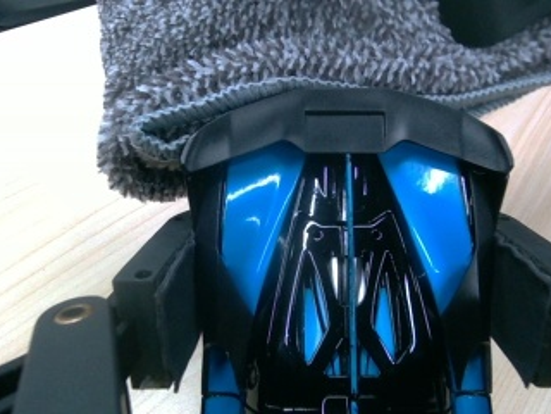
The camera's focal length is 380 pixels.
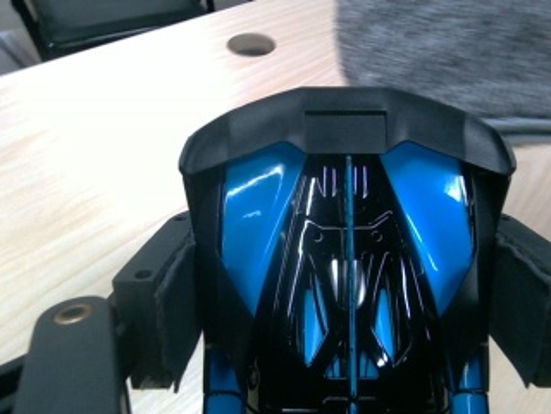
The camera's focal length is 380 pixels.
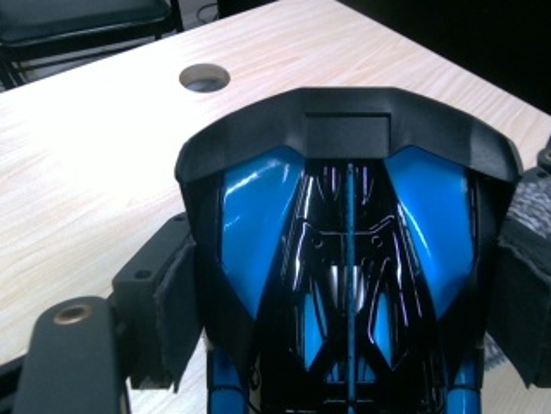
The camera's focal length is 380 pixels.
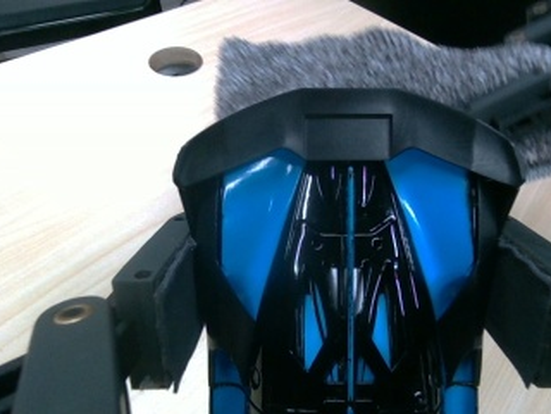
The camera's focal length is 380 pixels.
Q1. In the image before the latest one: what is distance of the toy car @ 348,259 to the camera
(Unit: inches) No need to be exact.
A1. ~3 inches

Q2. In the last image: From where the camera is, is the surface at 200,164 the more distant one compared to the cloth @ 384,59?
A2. No

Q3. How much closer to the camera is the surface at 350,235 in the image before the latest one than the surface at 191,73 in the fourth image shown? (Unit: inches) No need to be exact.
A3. 11 inches

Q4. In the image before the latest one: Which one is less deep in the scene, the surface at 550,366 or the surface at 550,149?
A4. The surface at 550,366

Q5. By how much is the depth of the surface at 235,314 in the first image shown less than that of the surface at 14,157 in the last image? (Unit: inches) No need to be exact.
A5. 8 inches

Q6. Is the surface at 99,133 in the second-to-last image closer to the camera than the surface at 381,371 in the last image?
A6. No

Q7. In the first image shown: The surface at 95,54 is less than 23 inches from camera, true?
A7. Yes

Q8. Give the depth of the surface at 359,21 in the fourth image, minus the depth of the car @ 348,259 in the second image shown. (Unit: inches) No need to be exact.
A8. 14 inches

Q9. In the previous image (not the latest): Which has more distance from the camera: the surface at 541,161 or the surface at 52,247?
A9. The surface at 52,247

